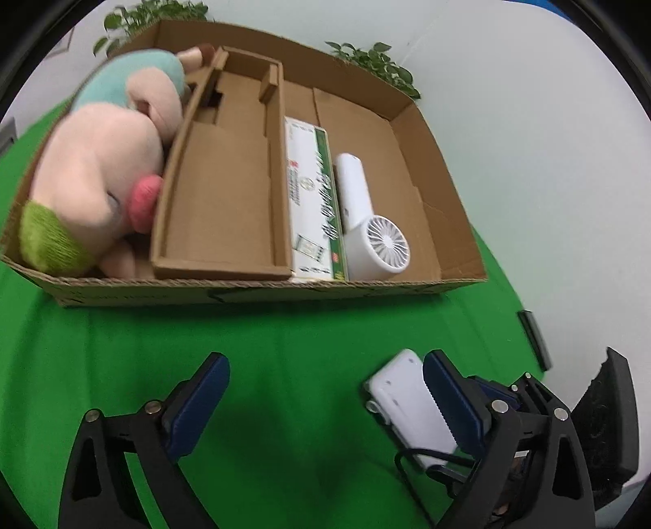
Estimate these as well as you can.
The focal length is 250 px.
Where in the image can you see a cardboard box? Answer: (261, 291)
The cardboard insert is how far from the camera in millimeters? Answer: about 154 millimeters
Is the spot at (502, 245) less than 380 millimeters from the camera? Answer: no
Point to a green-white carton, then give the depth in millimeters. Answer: (313, 200), 200 millimeters
